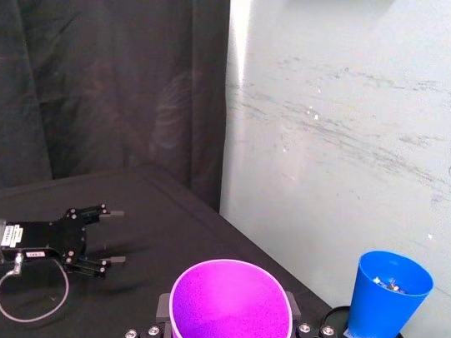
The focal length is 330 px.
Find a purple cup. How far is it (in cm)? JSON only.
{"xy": [229, 308], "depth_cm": 16.8}
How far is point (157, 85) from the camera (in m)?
0.85
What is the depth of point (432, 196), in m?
0.58
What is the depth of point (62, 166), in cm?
83.8
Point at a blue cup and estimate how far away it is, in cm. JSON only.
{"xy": [383, 312], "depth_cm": 29.6}
